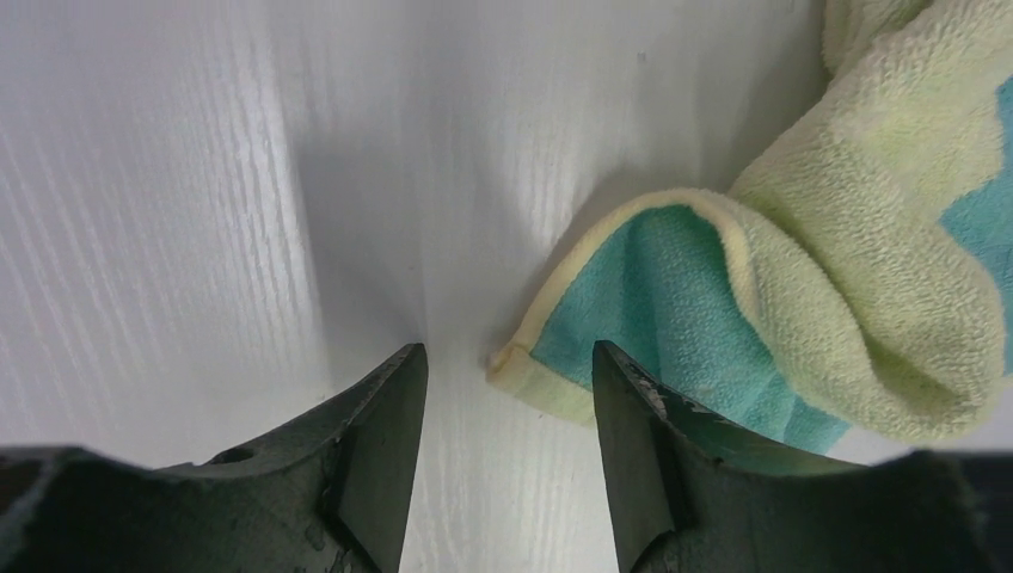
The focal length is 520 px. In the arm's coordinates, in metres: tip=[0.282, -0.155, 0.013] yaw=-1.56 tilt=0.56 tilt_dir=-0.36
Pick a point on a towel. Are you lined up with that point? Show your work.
Towel: pixel (803, 293)
Where the gripper would land: (506, 348)
Error right in the image: about 0.066 m
Error up in the image: about 0.025 m
Image right, in the arm's axes = (cos(yaw), sin(yaw)) = (cos(-1.56), sin(-1.56)) = (0.011, -1.000)
Image up, in the arm's axes = (-sin(yaw), cos(yaw)) = (1.000, 0.011)
Move = error right * image right + error up * image up = 0.066 * (0.011, -1.000) + 0.025 * (1.000, 0.011) = (0.026, -0.066) m
New position = tip + move = (0.282, -0.155) + (0.026, -0.066) = (0.308, -0.221) m
Distance to move = sqrt(0.026^2 + (-0.066)^2) = 0.071 m
Lined up (within 0.02 m)? 0.071 >= 0.02, so no
